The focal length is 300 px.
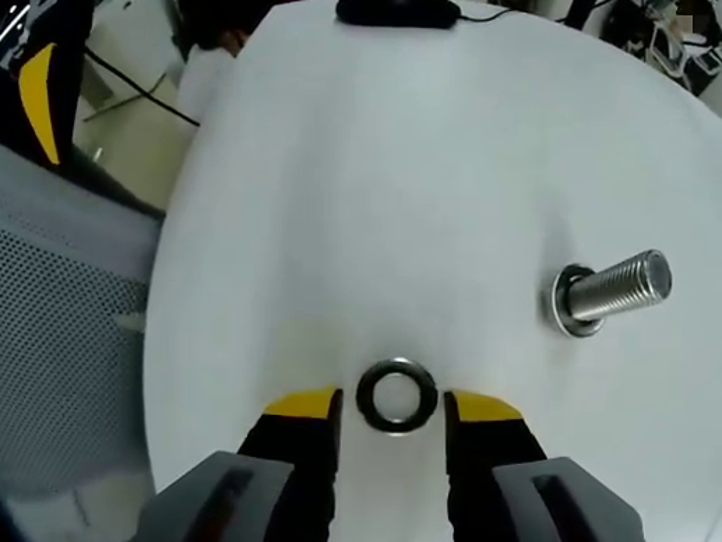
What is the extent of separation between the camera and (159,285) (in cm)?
14.8

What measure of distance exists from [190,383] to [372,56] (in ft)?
0.811

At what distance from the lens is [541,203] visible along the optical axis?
0.140 meters

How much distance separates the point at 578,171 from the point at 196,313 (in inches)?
9.59

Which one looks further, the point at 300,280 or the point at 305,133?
the point at 305,133

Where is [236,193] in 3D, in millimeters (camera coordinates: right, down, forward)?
(-73, -44, 158)

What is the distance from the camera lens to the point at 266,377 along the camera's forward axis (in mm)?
130

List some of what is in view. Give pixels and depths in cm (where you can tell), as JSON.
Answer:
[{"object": "white table", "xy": [386, 190], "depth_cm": 14.9}, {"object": "dark ring washer", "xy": [397, 397]}]

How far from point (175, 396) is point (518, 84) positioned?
1.002 ft

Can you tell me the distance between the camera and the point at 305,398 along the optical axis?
0.095 m

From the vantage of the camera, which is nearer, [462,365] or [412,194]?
[462,365]

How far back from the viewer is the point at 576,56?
17.7 cm

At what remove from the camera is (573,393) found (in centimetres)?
11.2

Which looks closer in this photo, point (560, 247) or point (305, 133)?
point (560, 247)

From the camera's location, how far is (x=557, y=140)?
5.94 inches

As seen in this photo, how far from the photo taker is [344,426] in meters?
0.121

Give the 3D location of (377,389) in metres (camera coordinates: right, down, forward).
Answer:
(0.007, 0.052, 0.124)

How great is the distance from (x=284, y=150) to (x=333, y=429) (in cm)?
14.9
